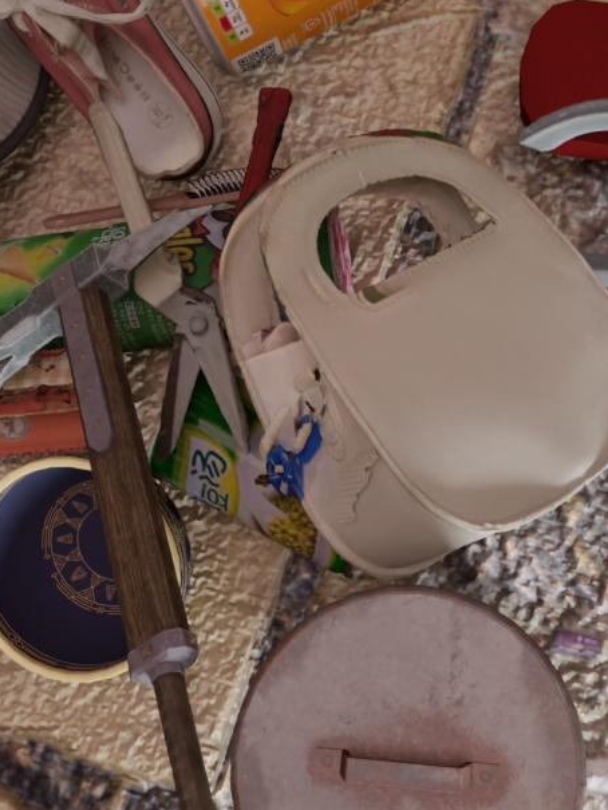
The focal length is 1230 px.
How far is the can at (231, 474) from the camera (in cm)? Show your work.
Opposite edges: (197, 375), (350, 575)
Actual size ≈ 12.9 cm
Size in pixels = √((350 - 197)² + (575 - 375)²) = 252 px
Distance = focal length × actual size / size in pixels = 1230 × 12.9 / 252 = 63.0 cm
